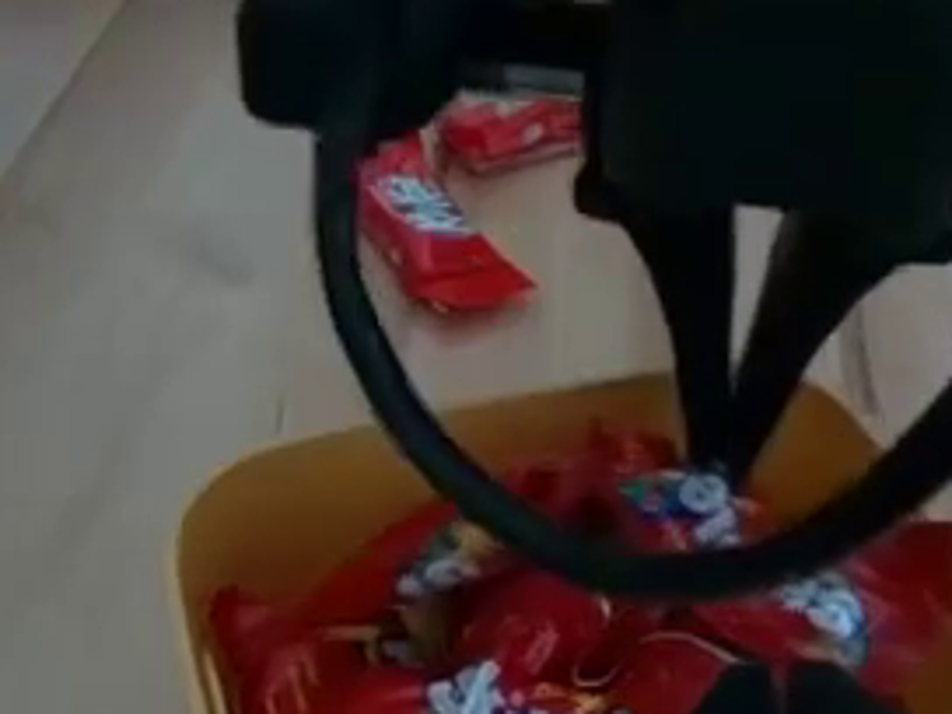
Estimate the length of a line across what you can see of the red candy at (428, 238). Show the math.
Physical size ~ 2.9 cm
Opposite edges: (393, 267), (462, 213)
Size in pixels = sqrt((462 - 393)**2 + (267 - 213)**2) = 88 px
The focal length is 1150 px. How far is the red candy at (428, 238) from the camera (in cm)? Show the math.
Depth = focal length * physical size / size in pixels = 1150 * 2.9 / 88 = 37.9 cm
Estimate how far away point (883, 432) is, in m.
0.355
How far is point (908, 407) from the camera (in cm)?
36.4
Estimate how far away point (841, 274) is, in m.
0.211
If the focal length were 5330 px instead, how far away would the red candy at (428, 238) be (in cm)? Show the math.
Depth = focal length * physical size / size in pixels = 5330 * 2.9 / 88 = 175.6 cm
